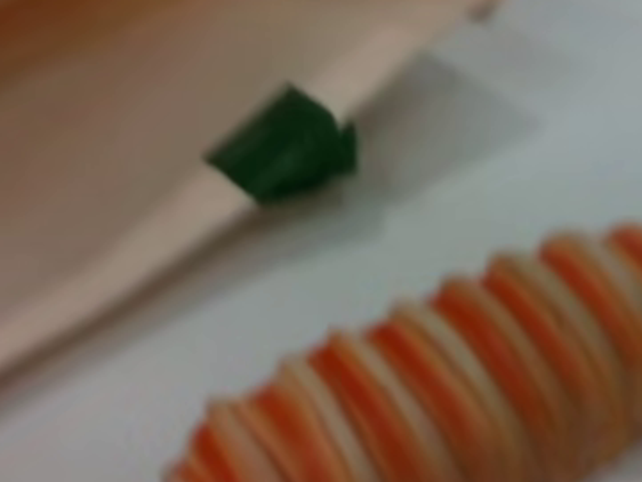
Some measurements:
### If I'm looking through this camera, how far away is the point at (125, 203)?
36 cm

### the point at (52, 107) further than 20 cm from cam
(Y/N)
Y

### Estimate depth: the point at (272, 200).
36 cm

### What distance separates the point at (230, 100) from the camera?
39 cm

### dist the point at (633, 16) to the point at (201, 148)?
18 cm

